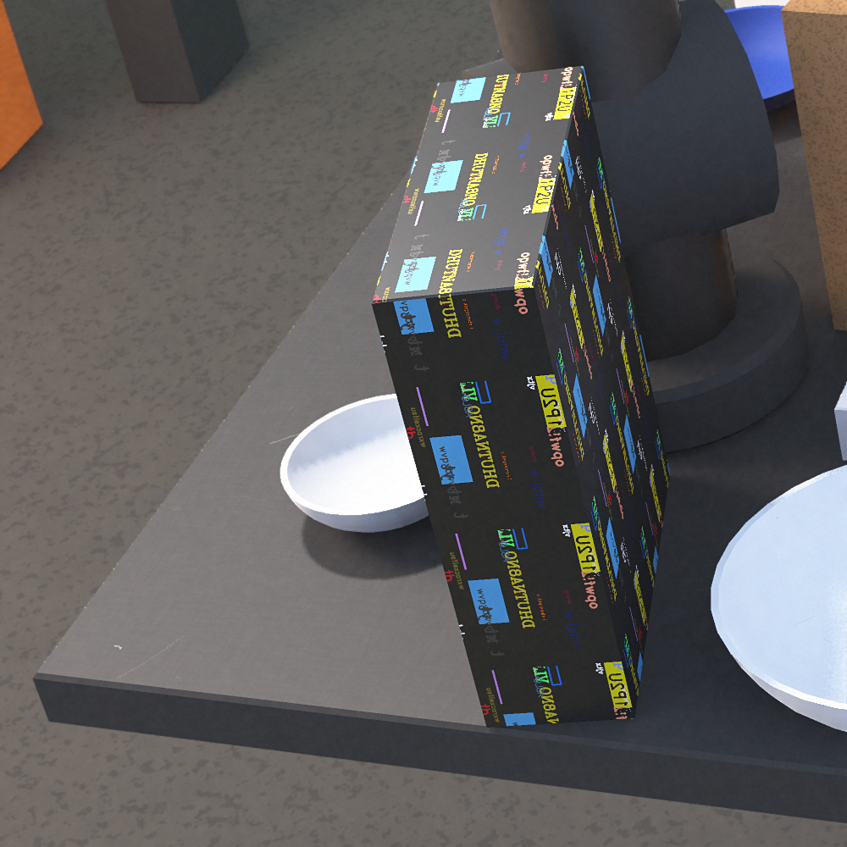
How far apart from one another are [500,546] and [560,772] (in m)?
0.113

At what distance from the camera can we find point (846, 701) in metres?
1.159

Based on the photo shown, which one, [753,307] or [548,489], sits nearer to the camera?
[548,489]

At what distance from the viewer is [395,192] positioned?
1580mm

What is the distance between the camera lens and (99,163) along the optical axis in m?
3.478

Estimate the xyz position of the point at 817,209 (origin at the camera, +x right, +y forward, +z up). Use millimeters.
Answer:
(181, 1344, 98)

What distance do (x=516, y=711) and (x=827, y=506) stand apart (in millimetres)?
155

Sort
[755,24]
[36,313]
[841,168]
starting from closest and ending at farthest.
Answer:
[841,168], [755,24], [36,313]

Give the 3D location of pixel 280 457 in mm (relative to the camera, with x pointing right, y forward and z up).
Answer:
(-68, 1395, -16)

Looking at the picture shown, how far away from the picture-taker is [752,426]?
133.2cm

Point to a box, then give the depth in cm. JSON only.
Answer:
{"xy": [528, 396], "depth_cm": 109.8}

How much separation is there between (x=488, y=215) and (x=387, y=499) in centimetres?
25.5

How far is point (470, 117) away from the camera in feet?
3.882

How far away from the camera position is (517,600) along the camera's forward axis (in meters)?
1.157

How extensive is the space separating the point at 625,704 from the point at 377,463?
0.761 feet

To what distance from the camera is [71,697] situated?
129.6cm

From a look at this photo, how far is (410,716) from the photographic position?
3.993 ft

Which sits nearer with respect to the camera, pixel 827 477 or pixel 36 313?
pixel 827 477
